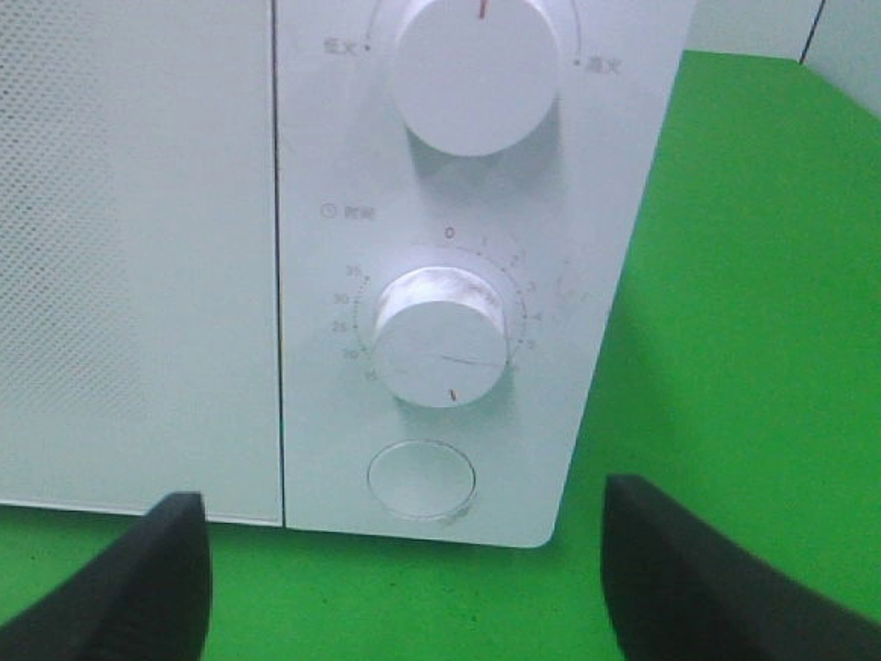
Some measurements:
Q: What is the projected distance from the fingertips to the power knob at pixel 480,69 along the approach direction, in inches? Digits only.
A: 2.7
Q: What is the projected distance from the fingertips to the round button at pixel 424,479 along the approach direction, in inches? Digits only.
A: 4.5
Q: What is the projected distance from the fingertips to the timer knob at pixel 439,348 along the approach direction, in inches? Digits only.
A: 3.3
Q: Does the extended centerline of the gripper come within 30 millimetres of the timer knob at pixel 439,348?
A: yes
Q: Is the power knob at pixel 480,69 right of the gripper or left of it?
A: right
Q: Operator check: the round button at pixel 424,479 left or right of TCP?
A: right
